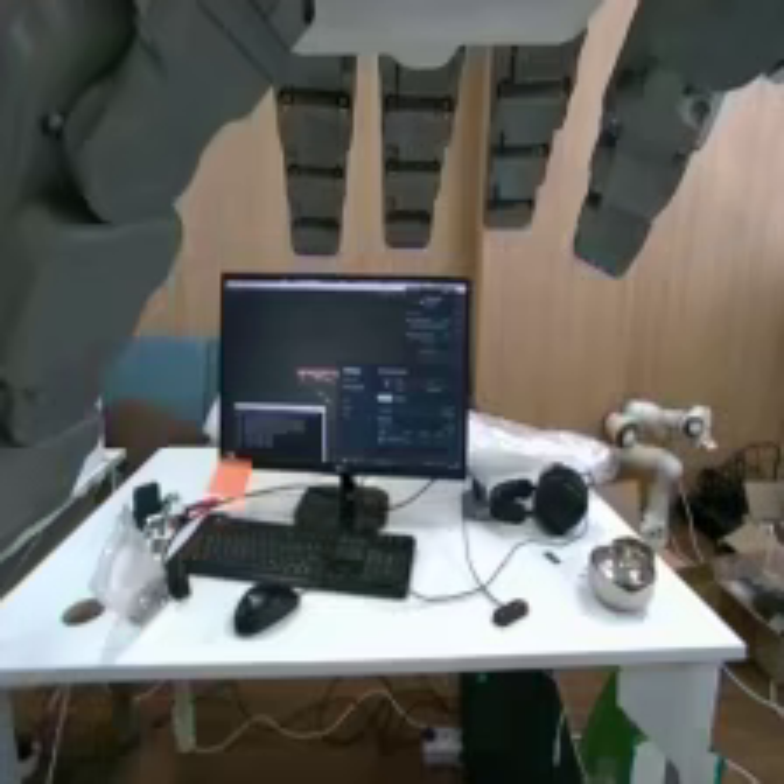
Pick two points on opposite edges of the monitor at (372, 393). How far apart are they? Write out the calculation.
Physical size ≈ 53.3 cm
Edge pixels: (222, 393), (467, 393)
Apparent size = 467 − 222 = 245 px
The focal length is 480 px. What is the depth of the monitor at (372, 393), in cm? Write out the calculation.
Depth = focal length × physical size / apparent size = 480 × 53.3 / 245 = 104.4 cm
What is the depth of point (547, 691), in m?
1.02
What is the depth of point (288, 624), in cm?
75.4
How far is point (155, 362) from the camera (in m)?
2.44
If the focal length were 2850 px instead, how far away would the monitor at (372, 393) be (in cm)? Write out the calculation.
Depth = focal length × physical size / apparent size = 2850 × 53.3 / 245 = 620.0 cm
